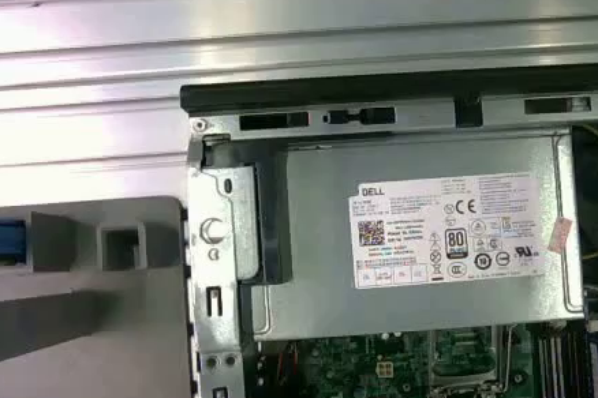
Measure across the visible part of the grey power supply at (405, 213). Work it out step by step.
Physical size ≈ 7.7 cm
Opposite edges: (400, 140), (414, 330)
Size in pixels = √((414 − 400)² + (330 − 140)²) = 191 px
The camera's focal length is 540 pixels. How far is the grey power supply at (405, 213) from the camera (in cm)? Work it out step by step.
Depth = focal length × physical size / size in pixels = 540 × 7.7 / 191 = 21.8 cm
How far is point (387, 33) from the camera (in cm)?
38.1
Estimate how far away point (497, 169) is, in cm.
22.1
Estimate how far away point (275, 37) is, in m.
0.380
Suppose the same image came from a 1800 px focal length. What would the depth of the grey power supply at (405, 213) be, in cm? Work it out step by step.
Depth = focal length × physical size / size in pixels = 1800 × 7.7 / 191 = 72.6 cm
